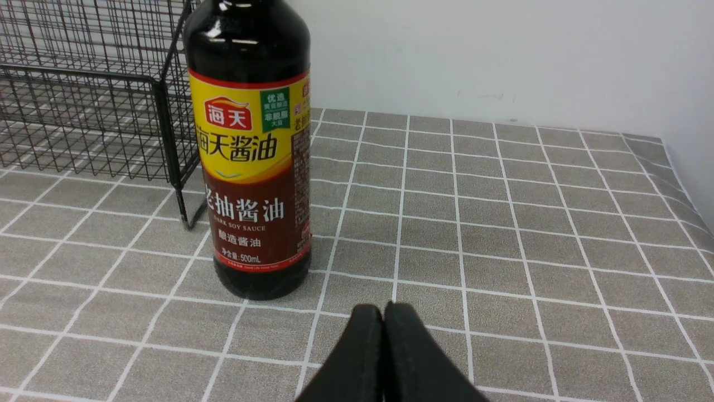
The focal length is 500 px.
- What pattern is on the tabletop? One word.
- Grid
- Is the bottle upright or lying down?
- Standing upright
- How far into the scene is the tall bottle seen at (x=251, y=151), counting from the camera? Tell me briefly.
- About 25.1 centimeters.
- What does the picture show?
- A dark bottle of soy sauce stands on a grey surface with white lines, next to a black wire mesh object, with a dark gripper tip at the bottom edge.
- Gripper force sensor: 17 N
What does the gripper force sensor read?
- The gripper force sensor reads 17 N.
